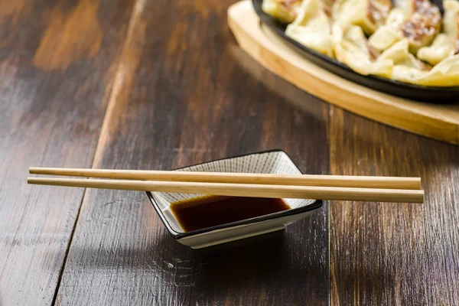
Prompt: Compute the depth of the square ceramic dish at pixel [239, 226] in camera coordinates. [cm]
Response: 51.8

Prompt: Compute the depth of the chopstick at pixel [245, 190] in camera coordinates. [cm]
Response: 51.8

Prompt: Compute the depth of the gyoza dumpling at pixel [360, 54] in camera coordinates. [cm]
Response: 67.3

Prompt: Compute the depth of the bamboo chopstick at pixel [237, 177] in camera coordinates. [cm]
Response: 52.7

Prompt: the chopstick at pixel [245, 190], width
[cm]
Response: 0.7

